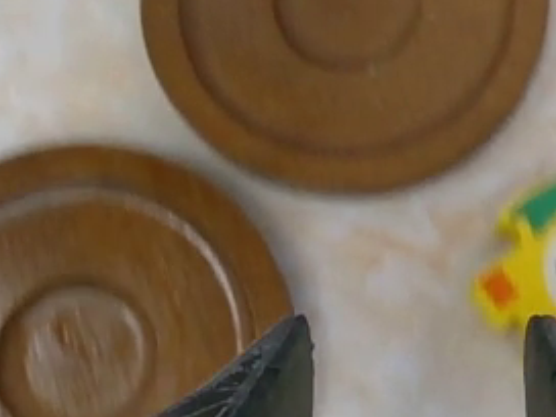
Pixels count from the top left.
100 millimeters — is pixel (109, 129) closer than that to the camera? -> No.
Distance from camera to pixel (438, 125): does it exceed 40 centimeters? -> No.
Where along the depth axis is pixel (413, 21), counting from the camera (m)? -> Approximately 0.240 meters.
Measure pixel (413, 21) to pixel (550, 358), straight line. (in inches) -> Roughly 5.6 inches.
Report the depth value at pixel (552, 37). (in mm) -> That's 239 millimeters.
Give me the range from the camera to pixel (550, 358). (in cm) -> It's 11.7 centimeters away.
